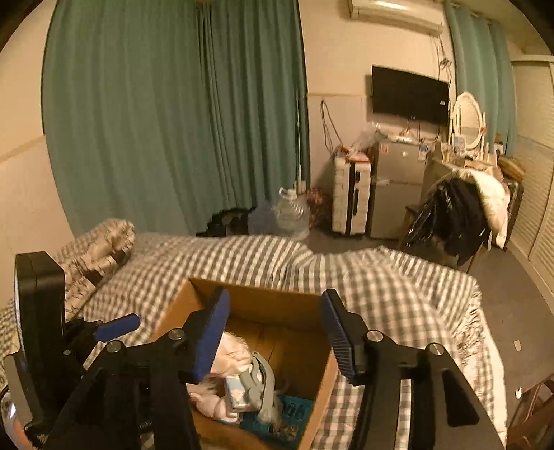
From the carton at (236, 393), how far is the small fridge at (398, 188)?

1.671 meters

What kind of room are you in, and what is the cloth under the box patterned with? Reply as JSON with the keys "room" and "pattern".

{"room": "bedroom", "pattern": "checks"}

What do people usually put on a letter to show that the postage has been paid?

A postage stamp

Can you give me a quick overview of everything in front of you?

An open cardboard box holding a few mixed items sits on a checked bedspread, with my black gripper parts in the foreground. Behind it are tall green curtains, a pale suitcase, a small fridge and a wall-mounted TV. On the right, dark and white clothing is draped near a table with an oval mirror.

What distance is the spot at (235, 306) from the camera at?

0.304 meters

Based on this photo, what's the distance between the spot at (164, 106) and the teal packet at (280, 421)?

1.746 meters

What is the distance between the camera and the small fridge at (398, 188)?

1.480 meters

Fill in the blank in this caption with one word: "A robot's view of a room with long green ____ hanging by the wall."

curtains

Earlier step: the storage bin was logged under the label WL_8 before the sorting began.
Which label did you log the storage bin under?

It was WL_8.

